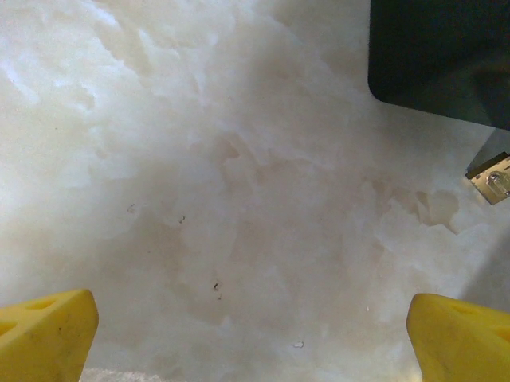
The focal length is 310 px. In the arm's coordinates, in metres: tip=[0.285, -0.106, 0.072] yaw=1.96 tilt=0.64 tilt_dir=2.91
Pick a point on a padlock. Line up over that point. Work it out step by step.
Padlock: at (492, 180)
Where the gripper would land: (201, 270)
Gap right in the picture ≈ 0.187 m
Gap up in the picture ≈ 0.050 m
Picture right, in the arm's axes = (cos(yaw), sin(yaw)) = (cos(1.96), sin(1.96)) = (-0.379, 0.925)
Picture up, in the arm's axes = (-sin(yaw), cos(yaw)) = (-0.925, -0.379)
Move = gap right × picture right + gap up × picture up = 0.187 × (-0.379, 0.925) + 0.050 × (-0.925, -0.379) = (-0.117, 0.154) m
Target = tip + move = (0.285, -0.106) + (-0.117, 0.154) = (0.168, 0.048) m
Length of the move = √((-0.117)² + 0.154²) = 0.193 m
Lined up before moving (within 0.02 m)? 0.193 ≥ 0.02, so no
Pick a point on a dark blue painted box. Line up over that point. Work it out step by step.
Dark blue painted box: at (442, 56)
Where the gripper would land: (201, 270)
Gap right in the picture ≈ 0.099 m
Gap up in the picture ≈ 0.102 m
Picture right, in the arm's axes = (cos(yaw), sin(yaw)) = (cos(1.96), sin(1.96)) = (-0.379, 0.925)
Picture up, in the arm's axes = (-sin(yaw), cos(yaw)) = (-0.925, -0.379)
Move = gap right × picture right + gap up × picture up = 0.099 × (-0.379, 0.925) + 0.102 × (-0.925, -0.379) = (-0.132, 0.053) m
Target = tip + move = (0.285, -0.106) + (-0.132, 0.053) = (0.153, -0.053) m
Length of the move = √((-0.132)² + 0.053²) = 0.142 m
Lined up before moving (within 0.02 m)? 0.142 ≥ 0.02, so no
